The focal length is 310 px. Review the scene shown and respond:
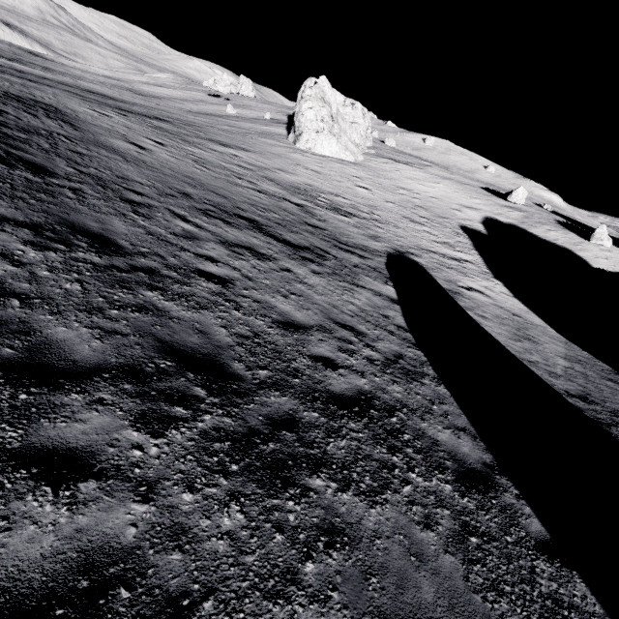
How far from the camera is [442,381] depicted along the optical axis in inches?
281

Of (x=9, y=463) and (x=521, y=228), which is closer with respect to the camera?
(x=9, y=463)

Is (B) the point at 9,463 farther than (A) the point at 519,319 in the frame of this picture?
No

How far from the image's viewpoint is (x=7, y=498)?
227 cm

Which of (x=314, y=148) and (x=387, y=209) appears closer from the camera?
(x=387, y=209)

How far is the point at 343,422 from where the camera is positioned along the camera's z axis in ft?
15.3

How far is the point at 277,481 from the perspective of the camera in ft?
10.9

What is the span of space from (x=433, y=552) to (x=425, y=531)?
0.71 ft

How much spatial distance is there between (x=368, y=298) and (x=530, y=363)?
242 inches

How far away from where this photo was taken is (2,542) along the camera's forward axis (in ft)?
6.78

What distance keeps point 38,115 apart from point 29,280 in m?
13.6

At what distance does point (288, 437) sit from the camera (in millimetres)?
3928

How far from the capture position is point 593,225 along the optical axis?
3725 cm

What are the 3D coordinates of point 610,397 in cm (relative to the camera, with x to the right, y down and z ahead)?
(1005, 295, 1032)

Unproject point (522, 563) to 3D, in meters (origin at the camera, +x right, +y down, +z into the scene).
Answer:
(2.54, 3.02, 3.68)

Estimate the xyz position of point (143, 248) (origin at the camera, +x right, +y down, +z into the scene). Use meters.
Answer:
(-3.64, -1.35, 6.79)

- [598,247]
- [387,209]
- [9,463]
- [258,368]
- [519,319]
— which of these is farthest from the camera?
[598,247]

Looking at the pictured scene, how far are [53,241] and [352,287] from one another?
7.79m

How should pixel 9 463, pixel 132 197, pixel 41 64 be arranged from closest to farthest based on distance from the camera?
1. pixel 9 463
2. pixel 132 197
3. pixel 41 64

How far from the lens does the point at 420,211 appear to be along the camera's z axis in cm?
2681

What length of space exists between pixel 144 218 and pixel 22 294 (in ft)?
15.7

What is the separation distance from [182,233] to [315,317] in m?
4.38

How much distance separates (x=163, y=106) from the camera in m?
44.4
